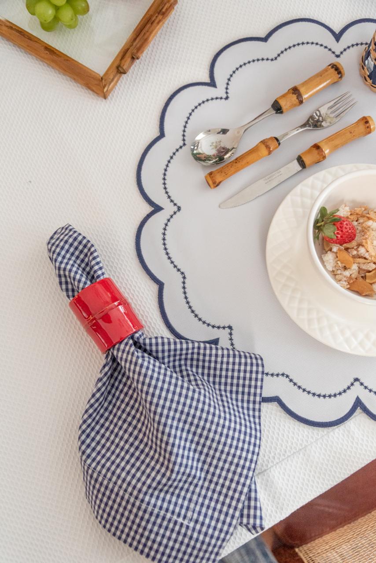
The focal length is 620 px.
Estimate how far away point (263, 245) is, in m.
0.72
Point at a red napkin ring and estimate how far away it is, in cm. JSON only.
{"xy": [105, 313], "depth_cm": 64.7}
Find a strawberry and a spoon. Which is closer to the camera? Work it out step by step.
Strawberry: pixel (333, 227), depth ≈ 64.2 cm
Spoon: pixel (231, 138), depth ≈ 72.9 cm
Depths: 64.2 < 72.9
Closer: strawberry
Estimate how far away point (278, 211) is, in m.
0.70
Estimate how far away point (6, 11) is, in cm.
73.2
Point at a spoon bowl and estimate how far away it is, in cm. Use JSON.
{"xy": [215, 145], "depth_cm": 72.8}
